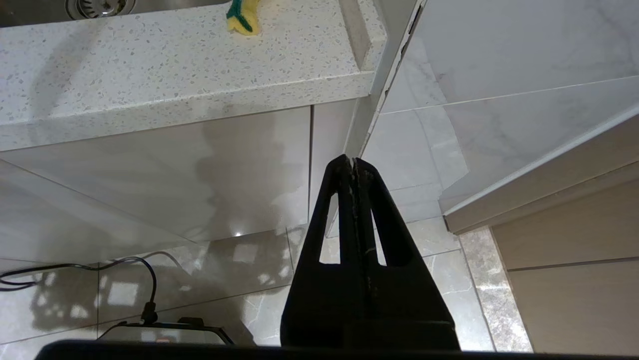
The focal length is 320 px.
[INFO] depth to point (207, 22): 30.4 centimetres.
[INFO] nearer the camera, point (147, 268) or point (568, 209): Point (568, 209).
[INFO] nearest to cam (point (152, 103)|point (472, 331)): Point (152, 103).
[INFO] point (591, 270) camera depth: 65.9 centimetres.
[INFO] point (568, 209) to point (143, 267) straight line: 111.2 centimetres.
